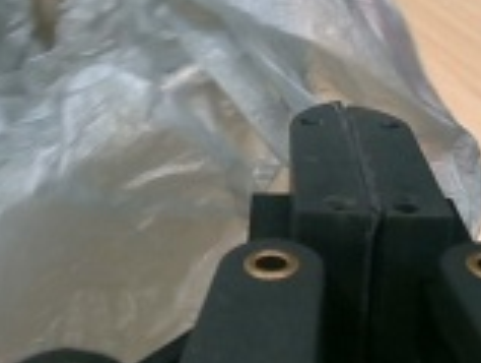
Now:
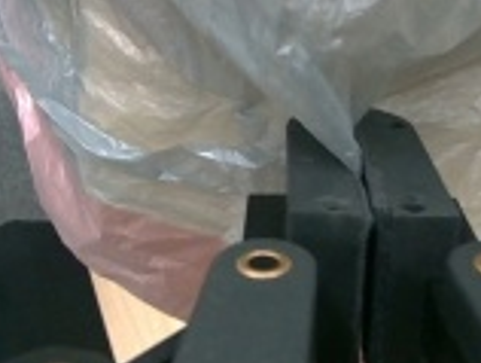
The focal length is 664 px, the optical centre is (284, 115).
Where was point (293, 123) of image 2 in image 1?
moved
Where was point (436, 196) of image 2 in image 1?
on the gripper
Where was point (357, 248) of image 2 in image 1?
on the gripper
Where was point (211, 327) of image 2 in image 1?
on the gripper
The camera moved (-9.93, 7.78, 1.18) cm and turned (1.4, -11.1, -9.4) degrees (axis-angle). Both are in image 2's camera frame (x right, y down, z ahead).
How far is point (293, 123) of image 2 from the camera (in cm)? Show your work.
Match in image 1: it moved, so can't triangulate
Depth by eye ≈ 10.9 cm
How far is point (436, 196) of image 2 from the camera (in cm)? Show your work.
Match in image 1: it moves with the camera, so can't triangulate
Depth by eye ≈ 8.3 cm
